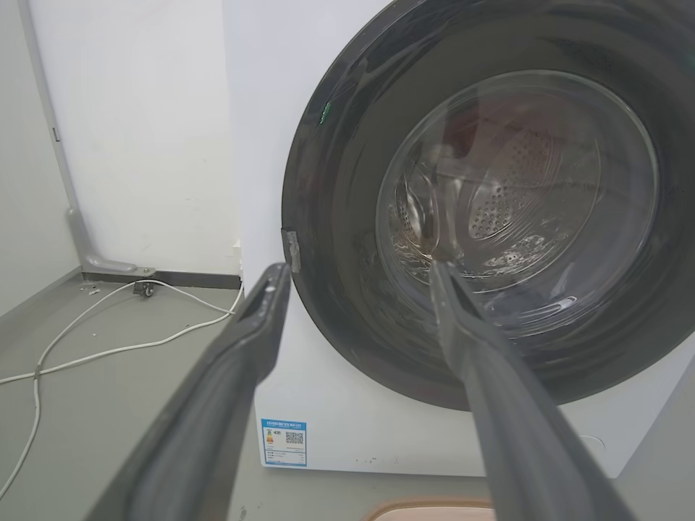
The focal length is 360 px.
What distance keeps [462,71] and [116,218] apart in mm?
1167

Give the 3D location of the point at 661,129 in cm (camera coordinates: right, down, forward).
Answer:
(31.2, -13.0, 32.2)

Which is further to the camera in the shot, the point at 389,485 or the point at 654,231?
the point at 389,485

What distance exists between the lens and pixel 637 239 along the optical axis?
39.1cm

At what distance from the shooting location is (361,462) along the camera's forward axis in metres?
0.626

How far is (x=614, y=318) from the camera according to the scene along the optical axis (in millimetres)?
424

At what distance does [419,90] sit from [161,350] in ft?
3.117

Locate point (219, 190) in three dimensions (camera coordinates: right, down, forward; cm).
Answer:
(-37.6, -20.8, 106.8)

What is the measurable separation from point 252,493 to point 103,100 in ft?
3.322

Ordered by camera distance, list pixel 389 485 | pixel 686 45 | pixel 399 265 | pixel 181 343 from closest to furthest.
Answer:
pixel 686 45, pixel 399 265, pixel 389 485, pixel 181 343

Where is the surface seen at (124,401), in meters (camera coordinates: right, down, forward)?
(-0.501, 0.317, 0.826)

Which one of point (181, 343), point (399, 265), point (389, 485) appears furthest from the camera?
point (181, 343)

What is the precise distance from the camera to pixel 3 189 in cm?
89.3

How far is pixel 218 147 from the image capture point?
998mm

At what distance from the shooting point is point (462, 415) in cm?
55.3

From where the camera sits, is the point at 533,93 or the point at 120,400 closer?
the point at 533,93

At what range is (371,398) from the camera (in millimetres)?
547

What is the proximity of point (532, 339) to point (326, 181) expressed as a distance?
1.107ft

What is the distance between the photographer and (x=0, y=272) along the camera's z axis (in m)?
0.934

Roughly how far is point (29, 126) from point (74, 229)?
328 mm

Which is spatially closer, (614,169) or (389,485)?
(614,169)

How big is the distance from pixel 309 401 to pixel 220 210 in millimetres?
734

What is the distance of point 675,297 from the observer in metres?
0.387
